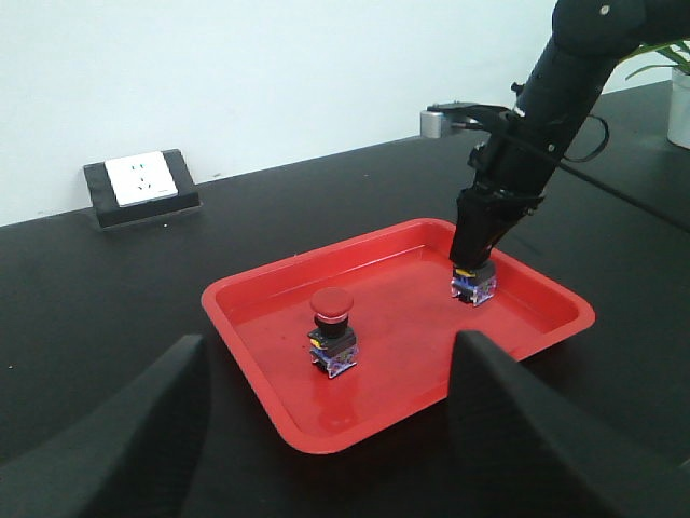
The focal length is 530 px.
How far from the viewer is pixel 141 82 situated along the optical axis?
80.0 cm

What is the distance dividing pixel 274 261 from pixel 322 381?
0.751 feet

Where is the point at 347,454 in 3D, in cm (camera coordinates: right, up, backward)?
(0.9, -16.9, -41.3)

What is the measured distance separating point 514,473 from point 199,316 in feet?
1.71

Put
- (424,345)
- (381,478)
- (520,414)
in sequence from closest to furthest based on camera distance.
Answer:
(520,414), (381,478), (424,345)

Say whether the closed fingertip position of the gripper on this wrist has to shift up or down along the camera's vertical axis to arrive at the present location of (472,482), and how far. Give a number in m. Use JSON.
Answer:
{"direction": "down", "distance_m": 0.020}

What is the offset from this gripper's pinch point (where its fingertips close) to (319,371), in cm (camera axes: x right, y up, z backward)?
(-1.5, -9.5, -36.9)

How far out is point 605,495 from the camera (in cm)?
6.2

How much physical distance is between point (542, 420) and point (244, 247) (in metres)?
0.65

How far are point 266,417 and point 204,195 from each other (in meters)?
0.49

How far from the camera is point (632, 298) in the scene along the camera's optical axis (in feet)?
1.91

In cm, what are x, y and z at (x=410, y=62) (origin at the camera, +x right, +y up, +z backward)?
(14.3, 33.2, -102.1)

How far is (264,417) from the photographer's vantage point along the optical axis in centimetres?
44.6

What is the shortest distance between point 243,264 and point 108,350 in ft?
0.63

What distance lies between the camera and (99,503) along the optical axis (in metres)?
0.06

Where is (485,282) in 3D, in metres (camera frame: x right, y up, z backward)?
(0.151, -0.047, -0.537)

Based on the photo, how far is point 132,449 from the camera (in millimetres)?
74

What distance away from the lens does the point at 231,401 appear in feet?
1.52

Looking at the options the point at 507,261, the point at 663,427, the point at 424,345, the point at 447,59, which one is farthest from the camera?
the point at 447,59

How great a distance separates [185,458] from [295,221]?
673 mm

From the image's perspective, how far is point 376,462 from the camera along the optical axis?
16.01 inches

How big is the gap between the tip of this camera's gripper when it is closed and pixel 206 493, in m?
0.32

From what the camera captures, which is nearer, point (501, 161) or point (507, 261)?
point (501, 161)

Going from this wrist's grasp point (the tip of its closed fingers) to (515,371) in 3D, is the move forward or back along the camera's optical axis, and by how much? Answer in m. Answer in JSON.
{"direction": "back", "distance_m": 0.022}

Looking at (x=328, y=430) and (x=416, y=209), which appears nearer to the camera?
(x=328, y=430)

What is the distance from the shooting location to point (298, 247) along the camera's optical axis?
2.310 ft

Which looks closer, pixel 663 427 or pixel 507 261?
pixel 663 427
